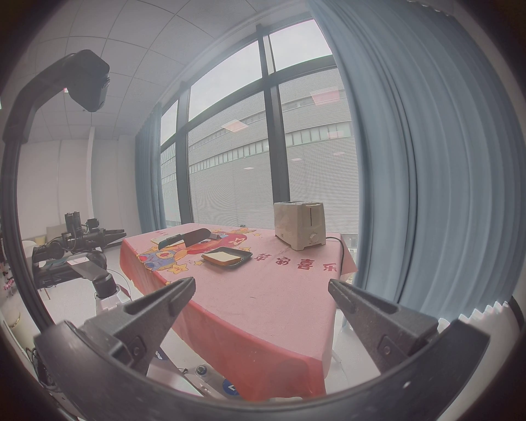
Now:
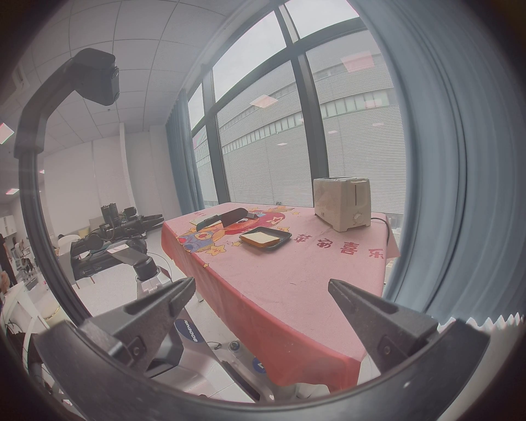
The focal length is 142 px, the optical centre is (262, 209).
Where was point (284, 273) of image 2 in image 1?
[245, 288]
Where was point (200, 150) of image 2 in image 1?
[166, 166]
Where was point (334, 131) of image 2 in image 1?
[298, 159]
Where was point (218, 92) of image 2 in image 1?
[192, 111]
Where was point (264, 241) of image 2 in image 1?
[226, 260]
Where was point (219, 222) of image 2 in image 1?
[182, 242]
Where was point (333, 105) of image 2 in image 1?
[299, 134]
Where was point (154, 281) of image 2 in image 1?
[113, 299]
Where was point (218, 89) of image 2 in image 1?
[193, 108]
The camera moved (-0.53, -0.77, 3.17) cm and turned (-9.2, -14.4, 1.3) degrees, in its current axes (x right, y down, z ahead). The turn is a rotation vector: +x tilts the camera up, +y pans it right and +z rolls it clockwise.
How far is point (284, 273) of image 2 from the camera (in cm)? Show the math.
Match in image 1: (245, 288)
Lens distortion: too large to triangulate
Depth by eye ≈ 28.0 cm
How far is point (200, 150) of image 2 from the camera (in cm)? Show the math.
Match in image 1: (166, 166)
Lens distortion: too large to triangulate
Depth by eye ≈ 223.5 cm
